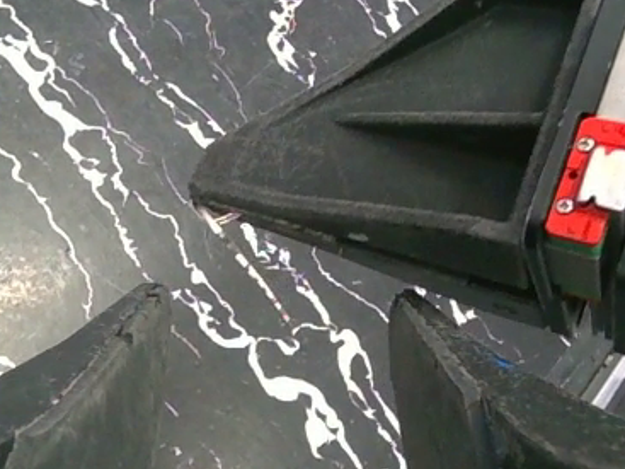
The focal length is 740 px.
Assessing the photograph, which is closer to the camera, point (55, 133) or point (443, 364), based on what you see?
point (443, 364)

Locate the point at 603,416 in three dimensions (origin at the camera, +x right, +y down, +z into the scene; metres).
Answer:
(0.034, 0.021, 0.087)

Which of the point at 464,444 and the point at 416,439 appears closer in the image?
the point at 464,444

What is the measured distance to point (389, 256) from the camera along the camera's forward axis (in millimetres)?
151

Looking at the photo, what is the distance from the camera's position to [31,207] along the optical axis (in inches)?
12.96

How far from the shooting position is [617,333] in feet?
0.451

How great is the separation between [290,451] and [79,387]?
0.921 feet

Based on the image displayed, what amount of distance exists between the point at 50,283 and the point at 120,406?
23.4 cm

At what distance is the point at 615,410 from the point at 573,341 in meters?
0.051

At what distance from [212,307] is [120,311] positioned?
0.236 m

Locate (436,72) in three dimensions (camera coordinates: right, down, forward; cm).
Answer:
(2.5, -3.3, 15.1)

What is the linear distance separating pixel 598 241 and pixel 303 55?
0.372m

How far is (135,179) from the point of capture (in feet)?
1.189

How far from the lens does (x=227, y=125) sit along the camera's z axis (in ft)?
1.332

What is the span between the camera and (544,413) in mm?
85

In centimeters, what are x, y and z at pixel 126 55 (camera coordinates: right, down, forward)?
(-9.9, -9.5, 38.5)

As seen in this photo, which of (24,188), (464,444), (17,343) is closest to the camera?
(464,444)

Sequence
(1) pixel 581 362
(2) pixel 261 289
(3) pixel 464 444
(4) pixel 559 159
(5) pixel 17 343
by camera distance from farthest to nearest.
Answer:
(1) pixel 581 362 > (2) pixel 261 289 > (5) pixel 17 343 > (4) pixel 559 159 > (3) pixel 464 444

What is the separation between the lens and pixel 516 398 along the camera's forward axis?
0.295ft

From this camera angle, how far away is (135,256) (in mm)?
349

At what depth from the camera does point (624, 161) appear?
104mm

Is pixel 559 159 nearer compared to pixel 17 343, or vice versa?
pixel 559 159

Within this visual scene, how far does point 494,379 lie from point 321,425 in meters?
0.287
